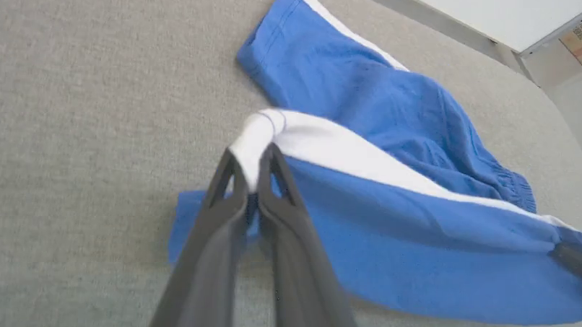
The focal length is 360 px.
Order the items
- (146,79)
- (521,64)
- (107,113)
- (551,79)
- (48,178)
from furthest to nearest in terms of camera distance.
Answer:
(551,79) > (521,64) > (146,79) > (107,113) > (48,178)

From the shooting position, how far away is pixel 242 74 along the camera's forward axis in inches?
10.62

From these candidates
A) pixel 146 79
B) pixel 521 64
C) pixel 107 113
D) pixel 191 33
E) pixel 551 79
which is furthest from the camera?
pixel 551 79

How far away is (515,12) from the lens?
4.815 feet

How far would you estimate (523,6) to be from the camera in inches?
56.56

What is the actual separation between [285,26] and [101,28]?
0.161 metres

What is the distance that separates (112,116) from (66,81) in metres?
0.034

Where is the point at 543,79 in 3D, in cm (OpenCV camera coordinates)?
(125.7, -42.5, 190.9)

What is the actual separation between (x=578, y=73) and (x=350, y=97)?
273.7cm

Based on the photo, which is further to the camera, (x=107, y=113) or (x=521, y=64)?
(x=521, y=64)

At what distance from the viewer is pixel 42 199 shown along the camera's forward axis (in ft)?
0.540

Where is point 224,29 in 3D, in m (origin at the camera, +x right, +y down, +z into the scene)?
(-0.054, -0.110, 0.278)

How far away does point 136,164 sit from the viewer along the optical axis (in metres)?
0.197

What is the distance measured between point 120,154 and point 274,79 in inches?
5.23

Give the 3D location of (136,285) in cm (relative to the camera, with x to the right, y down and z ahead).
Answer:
(-7.9, 6.3, 17.9)

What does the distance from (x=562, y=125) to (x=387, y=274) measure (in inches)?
23.55

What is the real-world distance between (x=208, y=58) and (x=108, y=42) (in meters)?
0.072

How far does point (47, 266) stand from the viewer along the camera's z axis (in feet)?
0.520

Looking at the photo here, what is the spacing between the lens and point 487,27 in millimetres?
1521

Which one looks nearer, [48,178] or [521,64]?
[48,178]

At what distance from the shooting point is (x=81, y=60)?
200mm

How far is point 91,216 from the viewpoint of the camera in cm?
17.5

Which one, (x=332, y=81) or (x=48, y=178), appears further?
(x=332, y=81)
